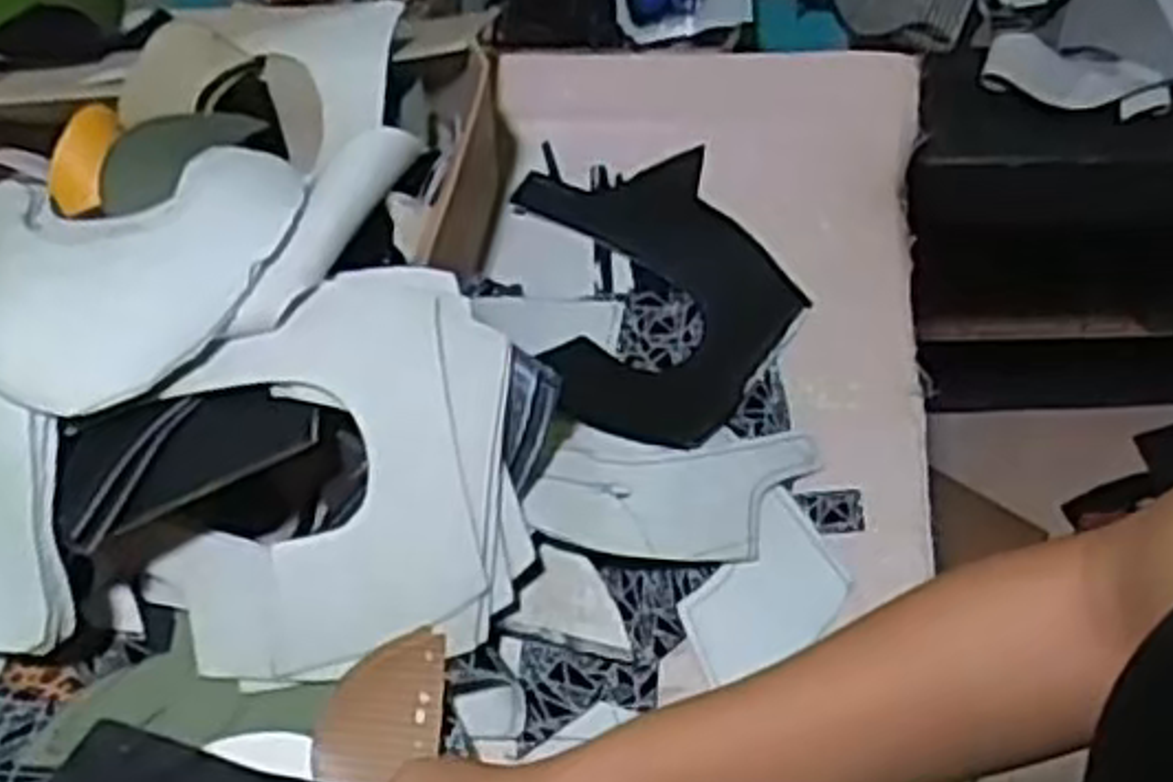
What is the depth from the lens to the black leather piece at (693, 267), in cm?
70.1
